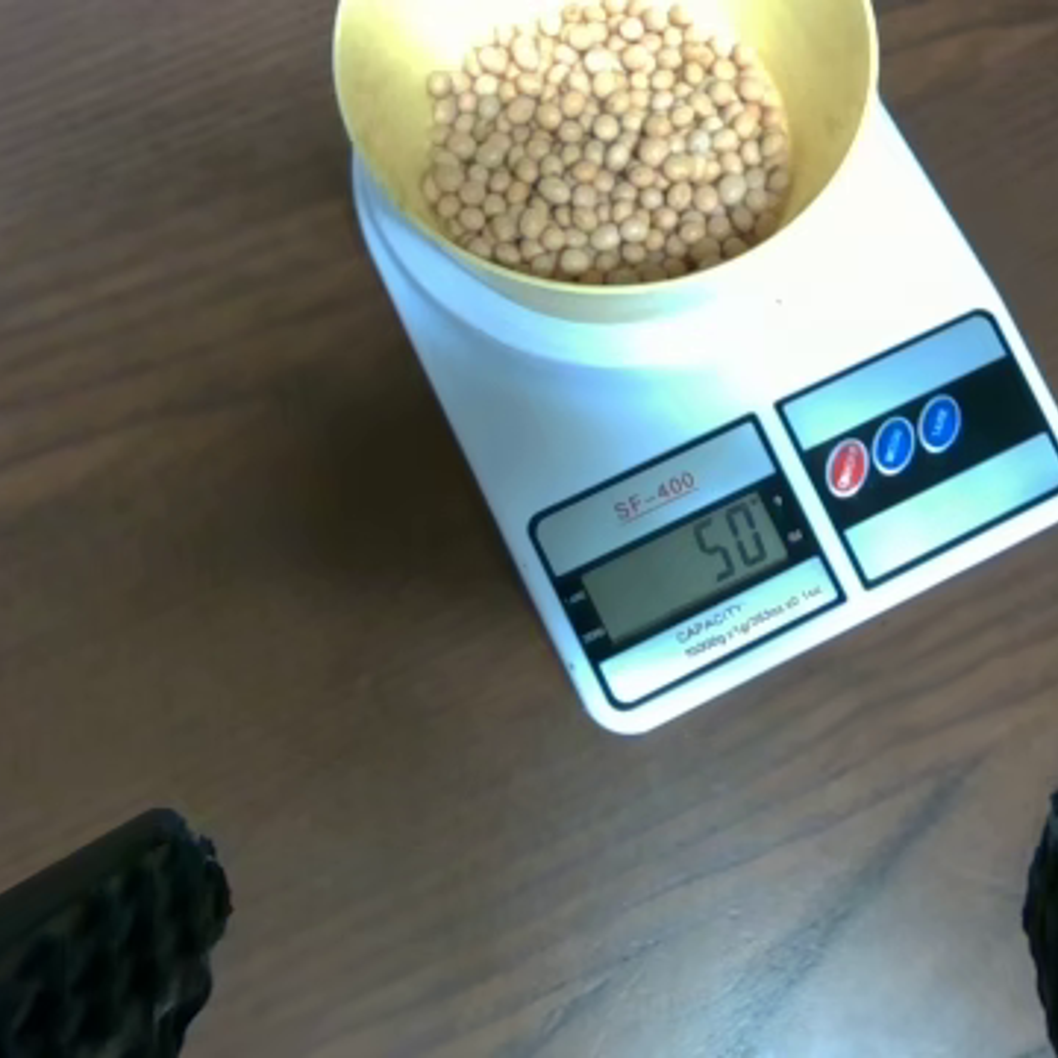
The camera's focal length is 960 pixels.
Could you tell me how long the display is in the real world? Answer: Roughly 5.2 cm.
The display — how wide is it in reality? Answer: Roughly 2.0 cm.
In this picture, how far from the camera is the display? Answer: Roughly 24.9 cm.
